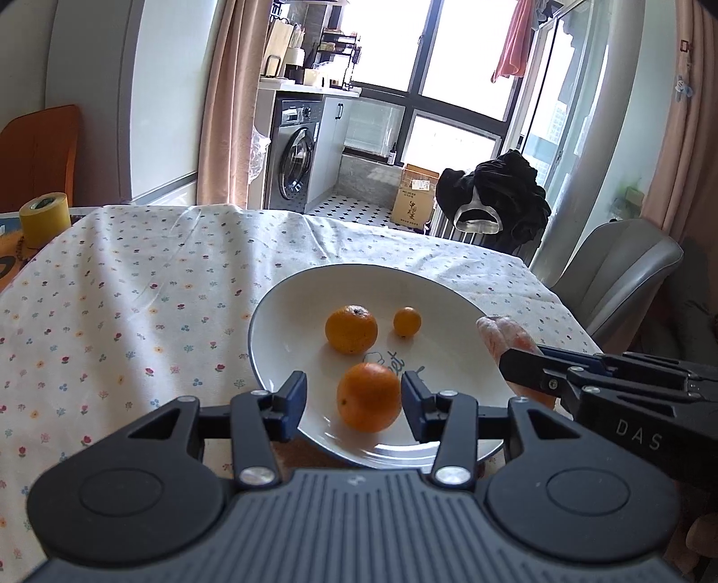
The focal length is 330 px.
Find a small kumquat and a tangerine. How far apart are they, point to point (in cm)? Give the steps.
Small kumquat: pixel (407, 321), depth: about 28.5 cm
Tangerine: pixel (351, 328), depth: about 24.8 cm
Difference across the image: about 4.8 cm
Depth difference = 28.5 - 24.8 = 3.7 cm
Straight-line distance = sqrt(difference across the image^2 + depth difference^2) = sqrt(4.8^2 + 3.7^2) = 6.1 cm
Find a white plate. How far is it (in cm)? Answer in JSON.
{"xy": [287, 323], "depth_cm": 25.1}
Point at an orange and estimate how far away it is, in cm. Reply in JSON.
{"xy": [369, 397], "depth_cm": 17.5}
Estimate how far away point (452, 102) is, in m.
2.286
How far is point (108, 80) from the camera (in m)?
0.560
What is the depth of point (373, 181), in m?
2.744
